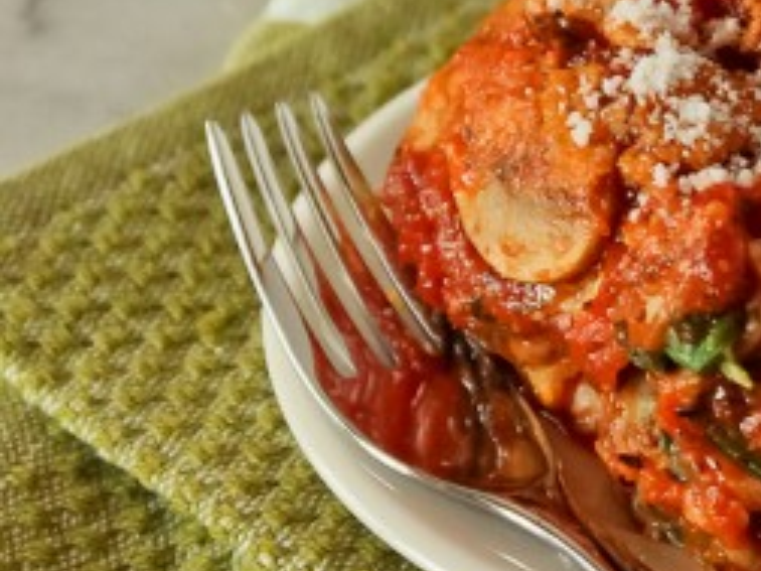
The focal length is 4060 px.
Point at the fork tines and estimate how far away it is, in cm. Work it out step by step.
Position in the image: (315, 237)
Edge pixels: (243, 116), (394, 361)
Apparent size = √((394 − 243)² + (361 − 116)²) = 288 px
Real size ≈ 4.3 cm
Distance from the camera = focal length × real size / apparent size = 4060 × 4.3 / 288 = 60.6 cm
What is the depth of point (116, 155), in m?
0.66
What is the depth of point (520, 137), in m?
0.59
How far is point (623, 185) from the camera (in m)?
0.58
